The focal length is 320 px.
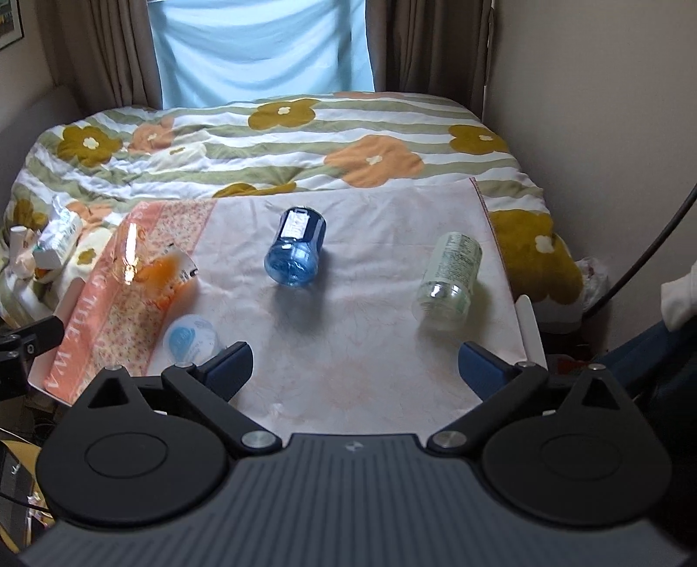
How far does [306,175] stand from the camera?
875mm

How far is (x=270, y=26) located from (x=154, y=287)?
4.836 ft

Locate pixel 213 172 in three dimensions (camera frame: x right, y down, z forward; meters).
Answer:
(-0.434, -0.297, 0.920)

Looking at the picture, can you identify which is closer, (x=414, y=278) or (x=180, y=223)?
(x=414, y=278)

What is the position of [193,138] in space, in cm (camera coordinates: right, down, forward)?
(-59.2, -48.2, 104.0)

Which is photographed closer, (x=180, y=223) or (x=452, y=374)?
(x=452, y=374)

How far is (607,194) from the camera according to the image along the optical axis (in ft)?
2.18

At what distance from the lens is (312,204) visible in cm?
51.1

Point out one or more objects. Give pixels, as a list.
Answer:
- dark cable [654, 244]
- clear glass cup [129, 253]

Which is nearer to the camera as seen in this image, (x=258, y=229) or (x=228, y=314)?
(x=228, y=314)

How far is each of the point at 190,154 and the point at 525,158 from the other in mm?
1227

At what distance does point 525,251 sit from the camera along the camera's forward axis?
1.886ft

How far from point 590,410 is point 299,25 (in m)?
1.70

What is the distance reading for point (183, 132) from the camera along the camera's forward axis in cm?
107.8

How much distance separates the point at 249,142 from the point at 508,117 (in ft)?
3.34

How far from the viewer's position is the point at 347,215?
1.616 feet

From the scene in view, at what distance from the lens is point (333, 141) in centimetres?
99.2

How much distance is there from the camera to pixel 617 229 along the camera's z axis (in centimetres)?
63.9
